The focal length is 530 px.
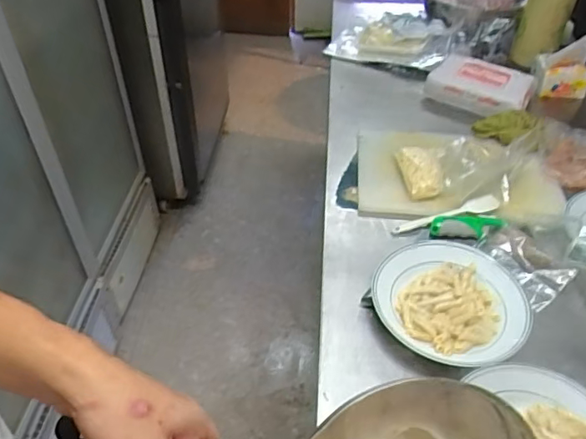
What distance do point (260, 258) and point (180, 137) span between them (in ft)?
1.800

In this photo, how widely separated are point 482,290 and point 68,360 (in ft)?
2.051

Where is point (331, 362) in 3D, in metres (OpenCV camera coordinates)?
(0.055, 0.203, 0.748)

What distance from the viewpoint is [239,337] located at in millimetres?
1744

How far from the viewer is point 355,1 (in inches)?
68.55

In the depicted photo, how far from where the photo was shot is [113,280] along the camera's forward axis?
1679mm

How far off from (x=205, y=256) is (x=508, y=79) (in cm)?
125.7

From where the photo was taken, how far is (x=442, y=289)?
792mm

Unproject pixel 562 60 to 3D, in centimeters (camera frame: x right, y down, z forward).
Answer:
(62.1, -36.7, 121.7)

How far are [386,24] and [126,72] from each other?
89.6 cm

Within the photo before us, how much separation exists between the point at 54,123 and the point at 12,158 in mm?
373

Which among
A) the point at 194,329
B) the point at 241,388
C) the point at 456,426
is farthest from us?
the point at 194,329

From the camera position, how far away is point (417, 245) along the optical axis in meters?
0.868

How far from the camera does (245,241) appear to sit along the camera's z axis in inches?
82.60

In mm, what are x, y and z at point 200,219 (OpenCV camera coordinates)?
(-377, -2, 2156)

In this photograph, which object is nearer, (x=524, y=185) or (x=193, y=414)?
(x=193, y=414)

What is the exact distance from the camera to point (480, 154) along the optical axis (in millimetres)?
995

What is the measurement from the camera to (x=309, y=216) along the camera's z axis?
2.138 metres

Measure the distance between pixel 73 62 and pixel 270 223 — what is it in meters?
0.975

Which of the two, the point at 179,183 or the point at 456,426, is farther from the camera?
the point at 179,183

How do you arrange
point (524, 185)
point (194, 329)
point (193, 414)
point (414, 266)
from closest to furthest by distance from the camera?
point (193, 414)
point (414, 266)
point (524, 185)
point (194, 329)

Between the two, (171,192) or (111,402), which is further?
(171,192)

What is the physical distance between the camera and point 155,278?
193.0 cm
